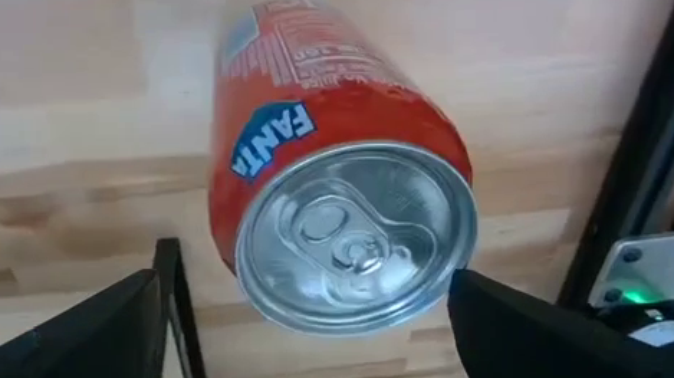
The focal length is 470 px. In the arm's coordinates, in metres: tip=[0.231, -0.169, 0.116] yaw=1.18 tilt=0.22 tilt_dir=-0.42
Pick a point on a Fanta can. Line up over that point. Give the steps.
Fanta can: at (342, 190)
Where the gripper would land: (311, 257)
Offset right in the image ≈ 0.007 m
Offset up in the image ≈ 0.019 m
Image right, in the arm's axes = (cos(yaw), sin(yaw)) = (cos(1.18), sin(1.18)) = (0.381, 0.925)
Image up, in the arm's axes = (-sin(yaw), cos(yaw)) = (-0.925, 0.381)
Move = offset right × image right + offset up × image up = 0.007 × (0.381, 0.925) + 0.019 × (-0.925, 0.381) = (-0.015, 0.014) m
New position = tip + move = (0.231, -0.169) + (-0.015, 0.014) = (0.216, -0.155) m
Length of the move = √((-0.015)² + 0.014²) = 0.021 m
Lined up already (within 0.02 m)? 0.021 ≥ 0.02, so no
